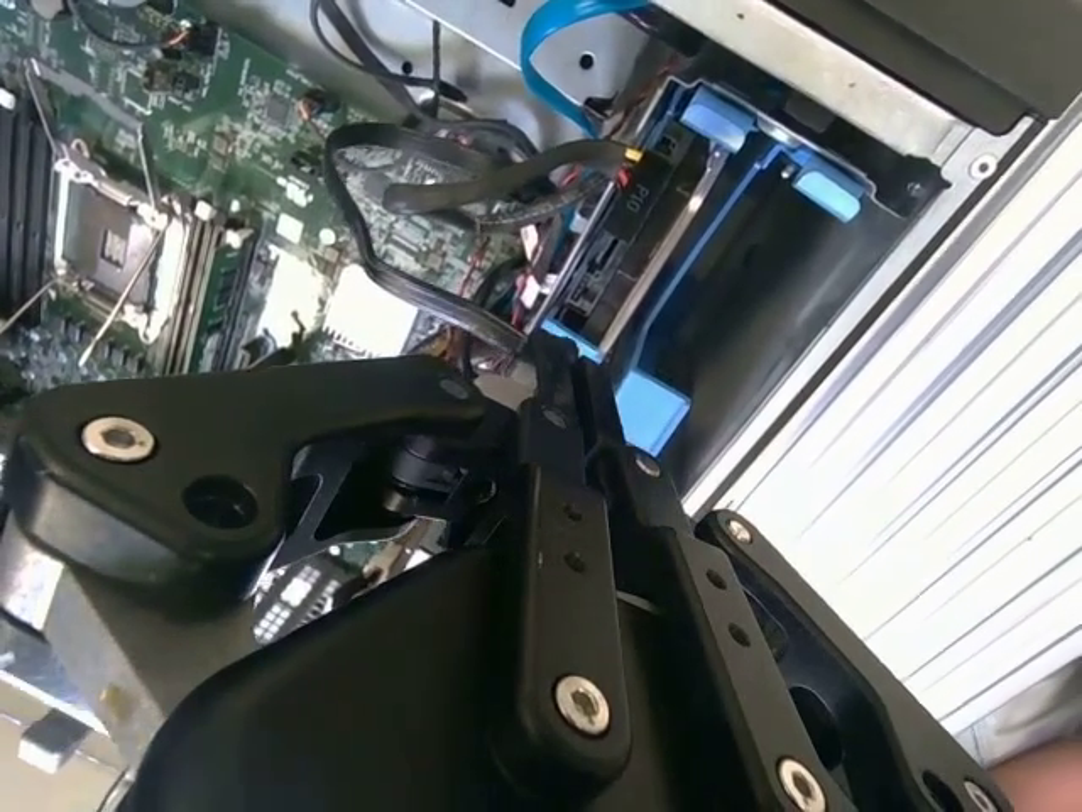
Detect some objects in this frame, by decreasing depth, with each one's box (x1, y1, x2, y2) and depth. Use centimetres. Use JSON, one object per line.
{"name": "green circuit board", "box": [0, 0, 477, 372], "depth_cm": 33.5}
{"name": "blue plastic drive bracket", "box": [543, 320, 690, 455], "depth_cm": 20.2}
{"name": "blue plastic drive bracket", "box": [790, 149, 866, 222], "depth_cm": 15.8}
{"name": "blue plastic drive bracket", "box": [681, 86, 756, 154], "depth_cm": 15.8}

